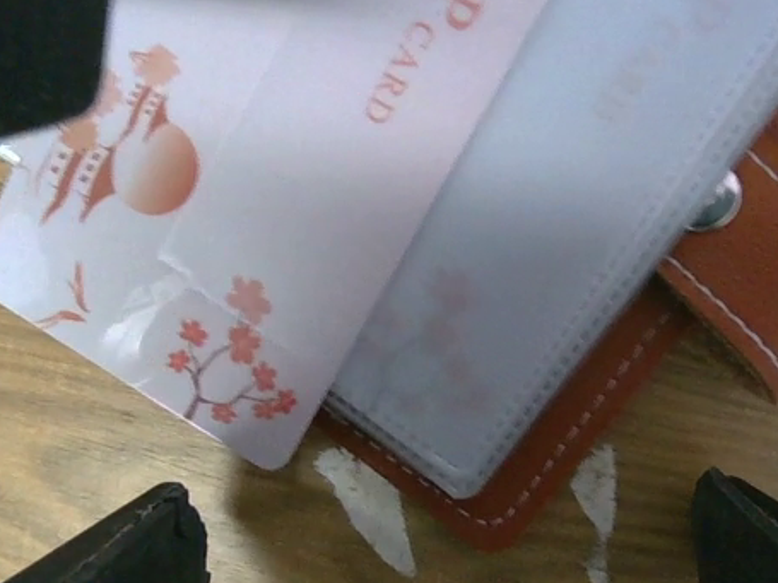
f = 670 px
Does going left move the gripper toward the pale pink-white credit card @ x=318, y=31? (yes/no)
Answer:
yes
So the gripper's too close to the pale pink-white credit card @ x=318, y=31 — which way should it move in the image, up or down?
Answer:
down
